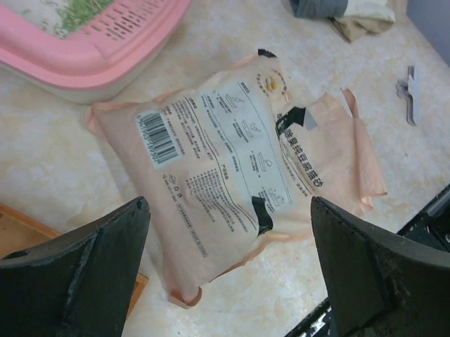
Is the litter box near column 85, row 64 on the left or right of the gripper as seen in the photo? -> left
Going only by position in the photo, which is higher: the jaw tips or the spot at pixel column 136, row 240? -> the jaw tips
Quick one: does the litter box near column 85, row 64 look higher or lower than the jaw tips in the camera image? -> higher
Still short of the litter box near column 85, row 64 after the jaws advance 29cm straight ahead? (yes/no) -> no
